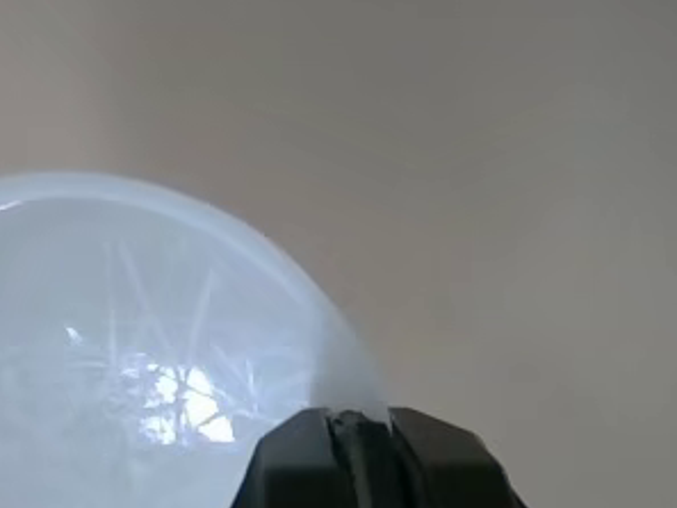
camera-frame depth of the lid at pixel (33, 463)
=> About 10.8 centimetres.
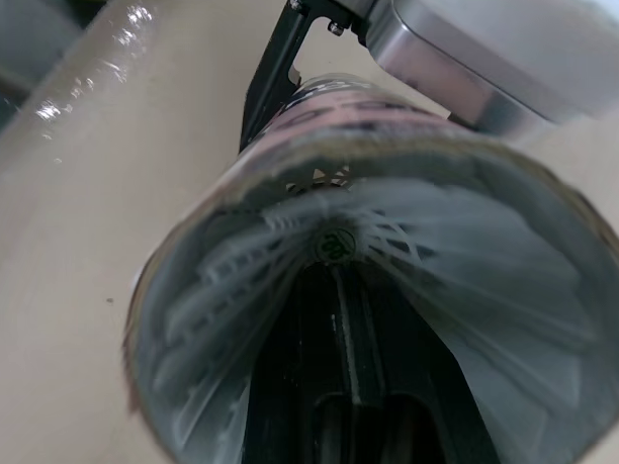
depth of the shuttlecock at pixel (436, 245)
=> About 8.0 centimetres.
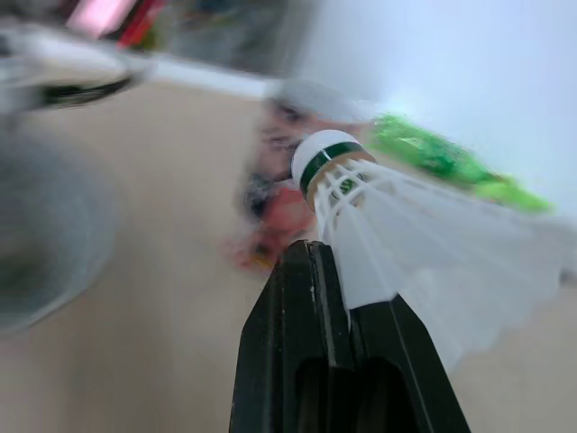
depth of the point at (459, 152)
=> About 64.4 centimetres.
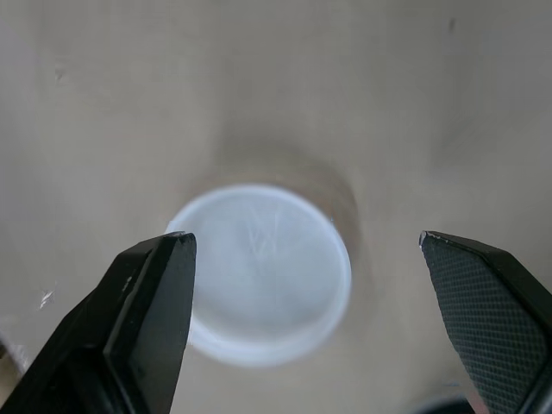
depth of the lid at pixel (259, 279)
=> About 12.0 centimetres.
